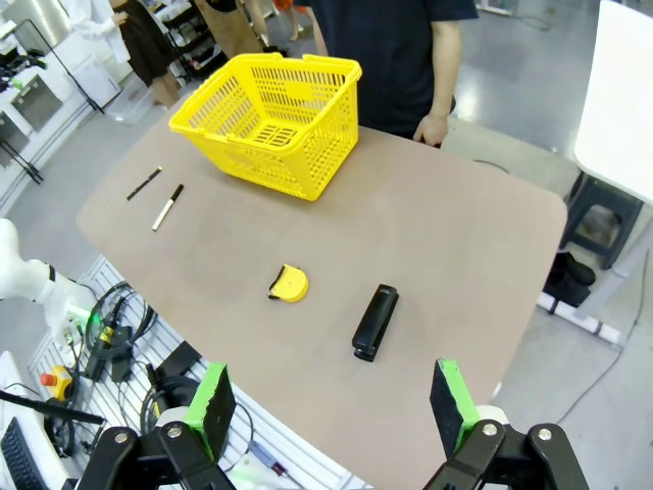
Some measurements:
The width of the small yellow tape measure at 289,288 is 5.8 cm.
